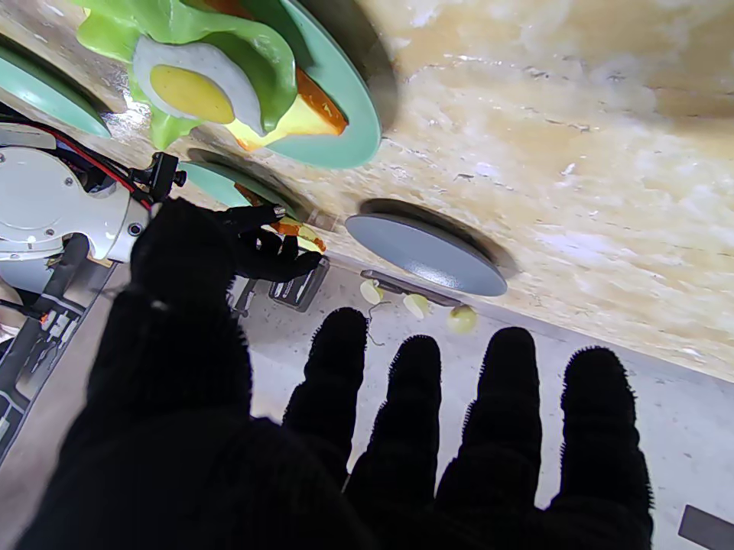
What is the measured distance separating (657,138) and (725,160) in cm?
2.7

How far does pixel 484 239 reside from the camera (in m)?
0.37

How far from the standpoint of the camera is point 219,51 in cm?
19.6

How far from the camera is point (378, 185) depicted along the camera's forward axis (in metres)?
0.36

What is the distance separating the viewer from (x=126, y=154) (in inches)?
28.18

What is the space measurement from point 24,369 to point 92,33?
983mm

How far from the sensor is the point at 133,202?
39.3cm

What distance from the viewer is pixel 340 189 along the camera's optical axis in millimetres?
405

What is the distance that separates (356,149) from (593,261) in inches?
7.76

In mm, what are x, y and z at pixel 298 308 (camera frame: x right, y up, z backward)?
(-124, -62, -759)

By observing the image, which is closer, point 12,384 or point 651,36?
point 651,36

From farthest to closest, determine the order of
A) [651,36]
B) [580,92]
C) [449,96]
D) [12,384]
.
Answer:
[12,384], [449,96], [580,92], [651,36]

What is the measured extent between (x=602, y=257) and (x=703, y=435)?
1.178 feet

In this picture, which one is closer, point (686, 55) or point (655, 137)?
point (686, 55)

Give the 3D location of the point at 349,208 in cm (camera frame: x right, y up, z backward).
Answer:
(-1.9, 7.2, -45.8)

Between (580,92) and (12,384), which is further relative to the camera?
(12,384)

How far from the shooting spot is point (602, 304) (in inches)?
15.64

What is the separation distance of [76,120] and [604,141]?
0.61m

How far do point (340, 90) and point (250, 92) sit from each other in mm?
50

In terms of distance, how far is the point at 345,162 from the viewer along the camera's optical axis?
0.28m

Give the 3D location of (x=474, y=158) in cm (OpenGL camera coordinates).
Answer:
(6.4, 7.0, -25.1)

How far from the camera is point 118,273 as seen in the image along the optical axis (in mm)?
937

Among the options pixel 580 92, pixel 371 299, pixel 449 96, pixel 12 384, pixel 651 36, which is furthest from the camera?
pixel 12 384
